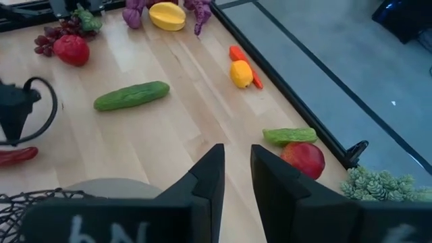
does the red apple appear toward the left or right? right
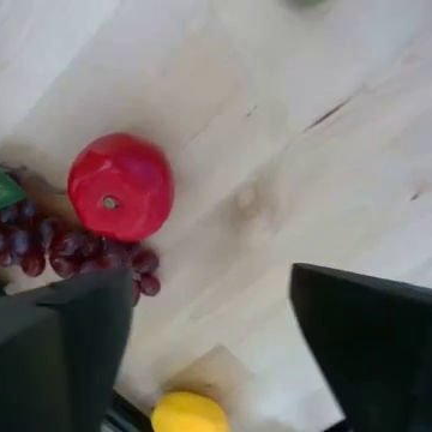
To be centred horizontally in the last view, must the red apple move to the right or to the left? right
